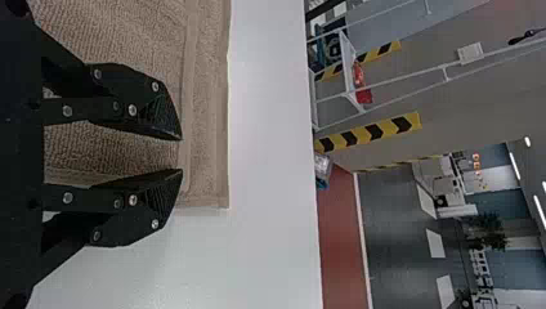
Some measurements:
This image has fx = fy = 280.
ok so the towel at pixel [209, 129] and the spot at pixel [174, 271], which one is further away from the camera in this shot
A: the spot at pixel [174, 271]
B: the towel at pixel [209, 129]
B
Do you think the spot at pixel [249, 252] or the spot at pixel [389, 220] is closer to the camera?
A: the spot at pixel [249, 252]
B: the spot at pixel [389, 220]
A
Work out how far the spot at pixel [152, 294] is from the camera's viewpoint.
A: 0.301 m
B: 0.811 m
C: 0.183 m
D: 0.494 m
C
How far into the scene is the spot at pixel [57, 18], counting from the camera?
A: 0.170 m
B: 0.086 m
C: 0.121 m
A
